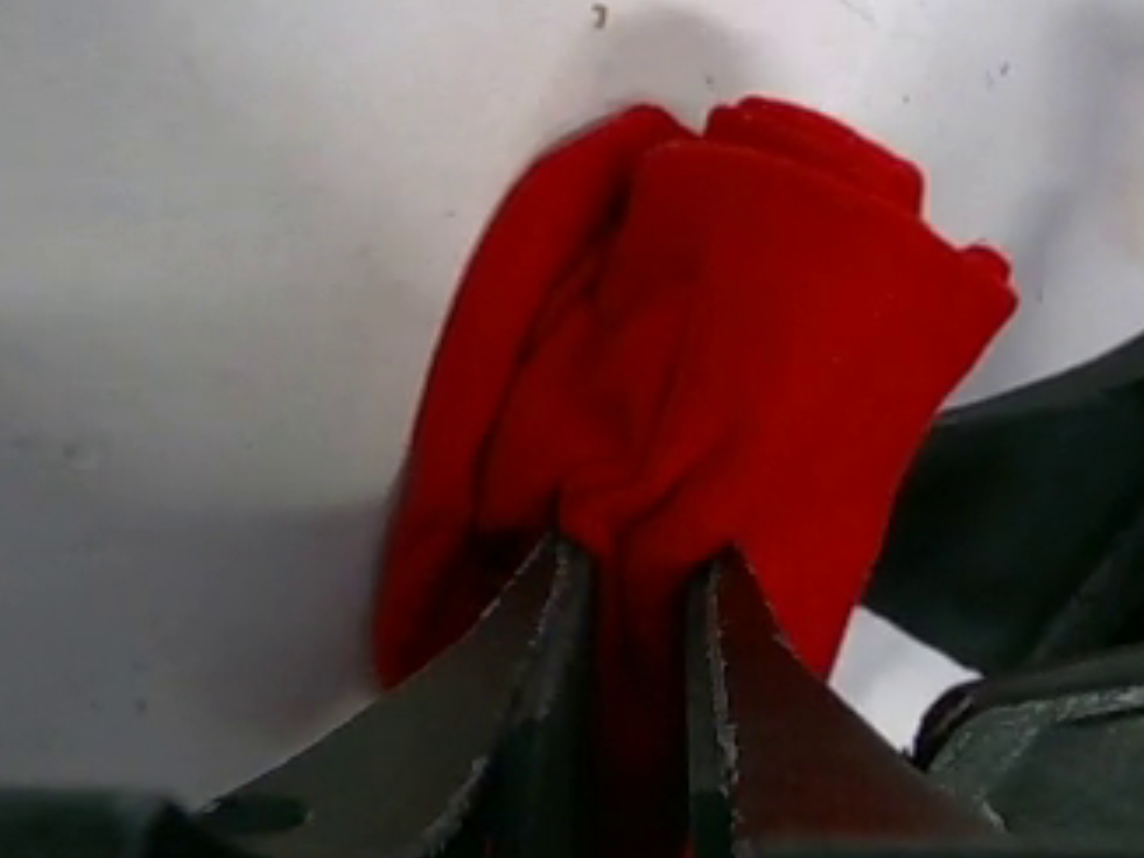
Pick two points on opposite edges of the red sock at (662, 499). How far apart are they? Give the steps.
Actual size ≈ 5.5 cm
Opposite edges: (429, 380), (856, 598)
Apparent size = √((856 - 429)² + (598 - 380)²) = 479 px
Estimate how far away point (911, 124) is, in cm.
22.9
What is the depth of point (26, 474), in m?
0.112
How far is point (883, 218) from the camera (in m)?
0.145
